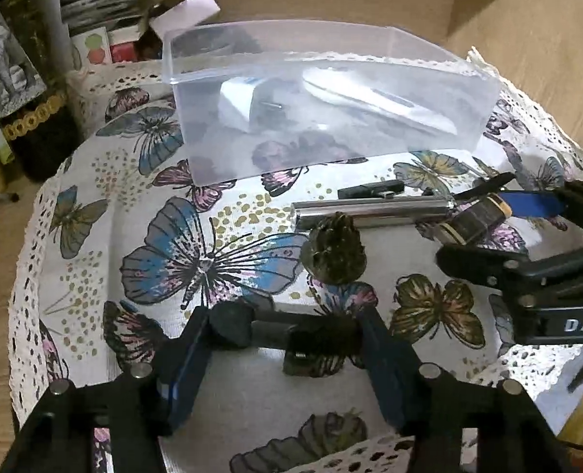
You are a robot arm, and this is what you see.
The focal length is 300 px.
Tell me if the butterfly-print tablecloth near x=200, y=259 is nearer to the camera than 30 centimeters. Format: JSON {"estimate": true}
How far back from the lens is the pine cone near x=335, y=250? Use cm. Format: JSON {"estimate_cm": 13.5}
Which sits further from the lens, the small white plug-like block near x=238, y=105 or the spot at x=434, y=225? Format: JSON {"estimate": "spot at x=434, y=225"}
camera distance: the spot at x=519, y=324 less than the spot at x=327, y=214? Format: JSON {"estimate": true}
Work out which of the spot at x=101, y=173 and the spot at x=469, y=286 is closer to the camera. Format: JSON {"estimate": "spot at x=469, y=286"}
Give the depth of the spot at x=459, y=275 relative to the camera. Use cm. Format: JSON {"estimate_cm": 13.6}
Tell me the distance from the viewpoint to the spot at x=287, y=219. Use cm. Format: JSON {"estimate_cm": 16.3}
